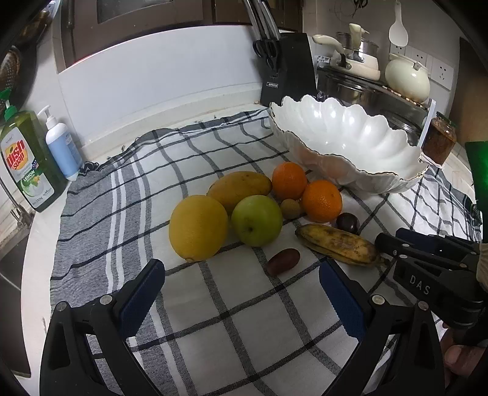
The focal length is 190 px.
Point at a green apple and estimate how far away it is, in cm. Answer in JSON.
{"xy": [256, 219], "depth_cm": 16.1}
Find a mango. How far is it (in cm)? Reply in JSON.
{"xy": [239, 187], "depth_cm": 19.7}
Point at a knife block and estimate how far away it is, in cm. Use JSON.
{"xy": [287, 67], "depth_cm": 35.4}
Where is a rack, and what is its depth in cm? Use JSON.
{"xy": [373, 87], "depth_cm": 34.9}
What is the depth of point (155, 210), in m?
0.223
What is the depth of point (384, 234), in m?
0.150
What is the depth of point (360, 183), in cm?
18.8
